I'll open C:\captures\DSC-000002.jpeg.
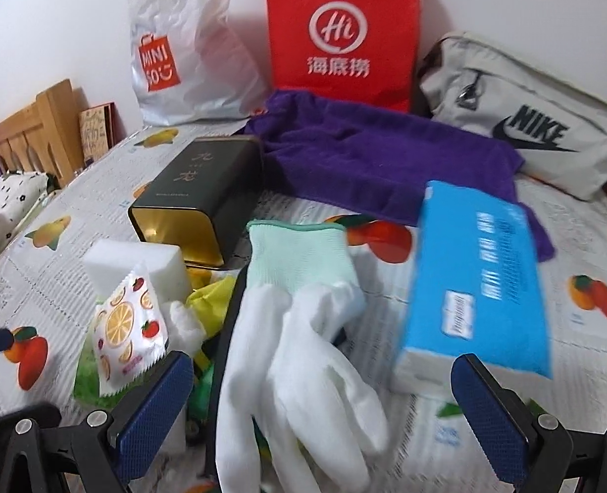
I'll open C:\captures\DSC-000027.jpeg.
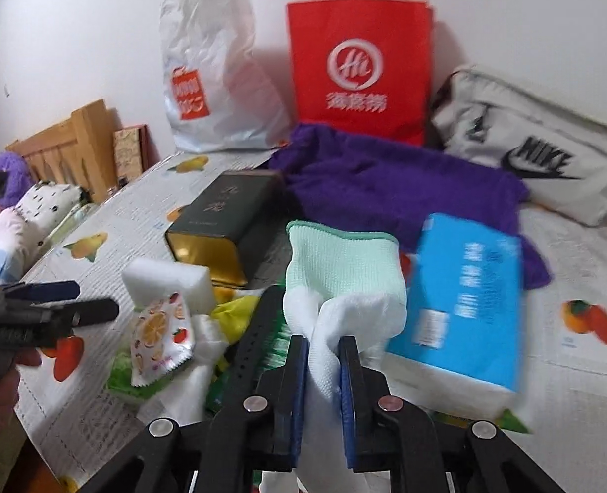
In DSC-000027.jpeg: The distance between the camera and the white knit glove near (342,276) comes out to 7 in.
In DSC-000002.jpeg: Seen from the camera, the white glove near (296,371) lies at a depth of 5 in.
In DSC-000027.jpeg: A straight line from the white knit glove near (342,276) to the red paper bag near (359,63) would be 16 in long.
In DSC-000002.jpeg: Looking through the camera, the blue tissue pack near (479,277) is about 6 in away.
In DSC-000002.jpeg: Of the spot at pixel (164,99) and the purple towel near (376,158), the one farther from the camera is the spot at pixel (164,99).
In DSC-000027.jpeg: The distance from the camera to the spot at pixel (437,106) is 18 in.
